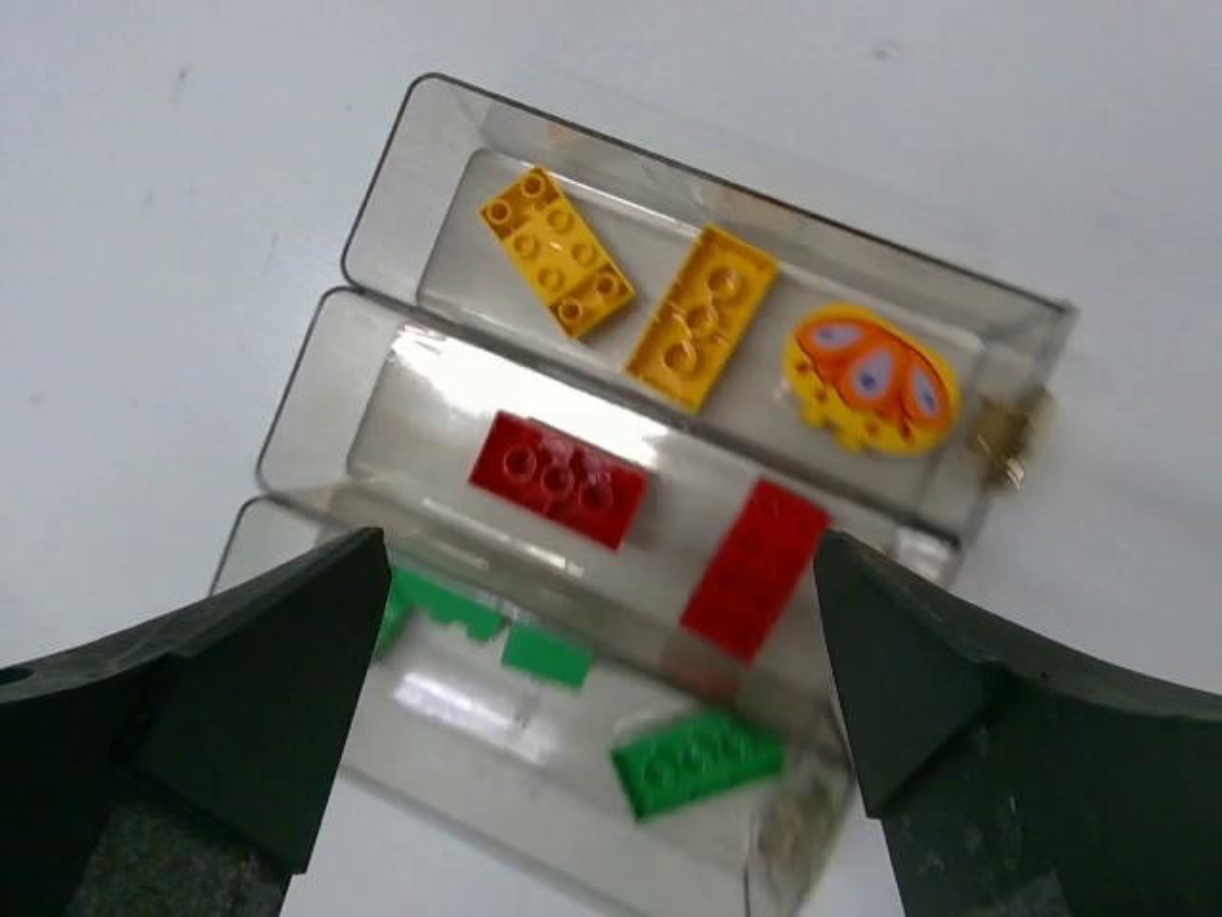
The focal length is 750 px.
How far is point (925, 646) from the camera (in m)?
0.094
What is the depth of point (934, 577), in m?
0.290
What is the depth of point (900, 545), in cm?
29.1
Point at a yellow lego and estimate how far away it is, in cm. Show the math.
Pixel: (718, 287)
Edges: (661, 390), (743, 244)
Span in pixels = √((743 - 661)² + (390 - 244)²) = 167 px
Actual span ≈ 6.2 cm
Distance from the camera = focal length · actual span / span in pixels = 750 · 6.2 / 167 = 27.8 cm
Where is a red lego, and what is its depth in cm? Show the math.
Pixel: (548, 472)
Edges: (485, 443), (634, 512)
Span in pixels = √((634 - 485)² + (512 - 443)²) = 164 px
Actual span ≈ 6.3 cm
Distance from the camera = focal length · actual span / span in pixels = 750 · 6.3 / 164 = 28.8 cm
